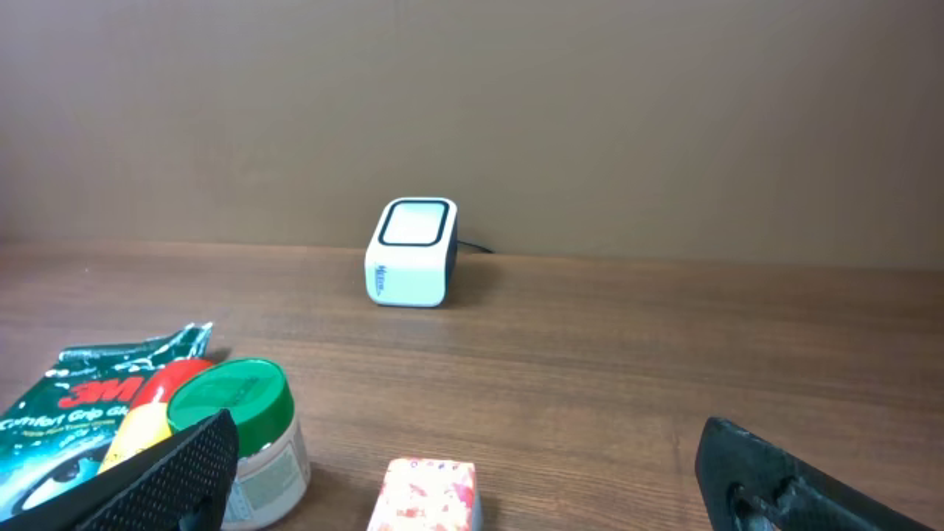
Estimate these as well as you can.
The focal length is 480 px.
[request] Would the gripper still be short of the green lid after advancing 30 cm in the direction it points?
[reply] no
[request] How far past the fingertips, in the pointing direction, is the bottle located at [145, 429]? (in cm) Reply in plain English.
[reply] Approximately 15 cm.
[request] How far in front of the tool tip does the white barcode scanner sit along the gripper's axis, ignoring sideways offset? (in cm) Reply in plain English.
[reply] Approx. 40 cm.
